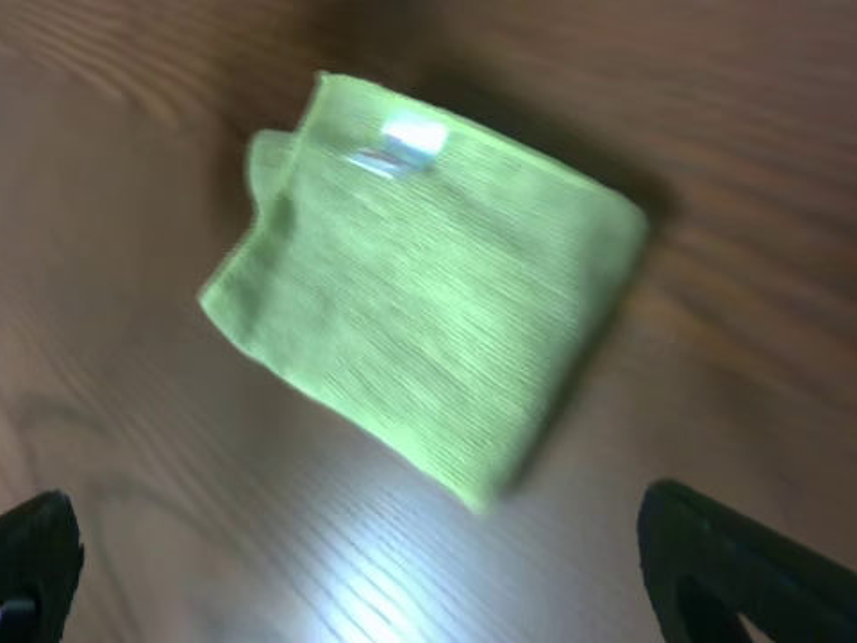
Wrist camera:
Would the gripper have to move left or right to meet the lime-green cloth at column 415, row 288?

right

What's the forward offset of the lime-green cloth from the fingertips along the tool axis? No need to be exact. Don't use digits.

thirteen centimetres

